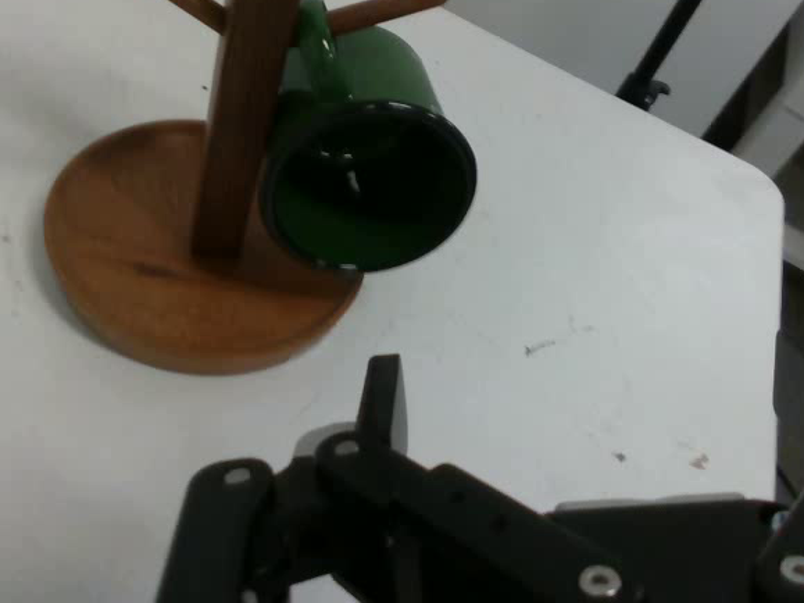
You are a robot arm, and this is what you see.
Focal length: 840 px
How wide is the green mug from the gripper's point of view, in centimeters? Approx. 8.3 cm.
i need the depth for the green mug
Use centimeters. Approx. 40.5 cm.
how far away is the wooden mug tree from the camera in this shot
Use centimeters. Approx. 39.0 cm.
